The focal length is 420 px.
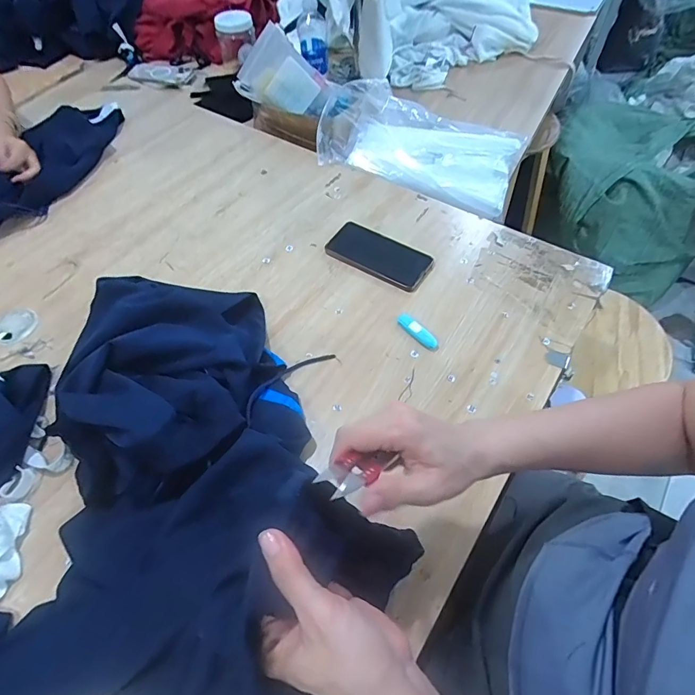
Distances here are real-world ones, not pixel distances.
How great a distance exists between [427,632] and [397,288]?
433 mm

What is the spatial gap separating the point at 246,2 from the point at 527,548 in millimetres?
1294

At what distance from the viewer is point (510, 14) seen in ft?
3.325

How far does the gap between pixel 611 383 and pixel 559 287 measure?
0.257m

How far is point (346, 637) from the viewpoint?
0.234 m

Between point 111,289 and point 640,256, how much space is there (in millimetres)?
1512

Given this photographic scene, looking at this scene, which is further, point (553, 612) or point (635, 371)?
point (635, 371)

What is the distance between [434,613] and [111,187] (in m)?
0.851

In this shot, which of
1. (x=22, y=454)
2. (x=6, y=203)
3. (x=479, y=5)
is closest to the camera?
(x=22, y=454)

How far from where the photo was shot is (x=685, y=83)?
145.0 centimetres

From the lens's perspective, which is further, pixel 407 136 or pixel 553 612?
pixel 407 136

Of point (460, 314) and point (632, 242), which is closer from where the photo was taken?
point (460, 314)

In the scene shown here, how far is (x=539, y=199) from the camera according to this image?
4.346 ft

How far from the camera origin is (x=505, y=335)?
59.2 cm

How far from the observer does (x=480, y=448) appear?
1.022 feet

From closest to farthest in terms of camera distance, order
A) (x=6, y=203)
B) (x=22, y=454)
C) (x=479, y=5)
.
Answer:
(x=22, y=454) → (x=6, y=203) → (x=479, y=5)

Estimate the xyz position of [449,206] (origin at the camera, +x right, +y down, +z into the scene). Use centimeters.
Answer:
(17.8, -24.6, 73.9)

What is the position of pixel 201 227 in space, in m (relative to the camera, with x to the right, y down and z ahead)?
(-0.253, -0.208, 0.731)

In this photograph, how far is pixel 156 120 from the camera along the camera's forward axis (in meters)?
0.907

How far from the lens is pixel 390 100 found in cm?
81.2

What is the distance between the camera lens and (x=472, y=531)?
463 mm

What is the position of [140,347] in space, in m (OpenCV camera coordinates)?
(-0.246, 0.000, 0.502)

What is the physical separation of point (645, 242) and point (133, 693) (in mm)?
1637
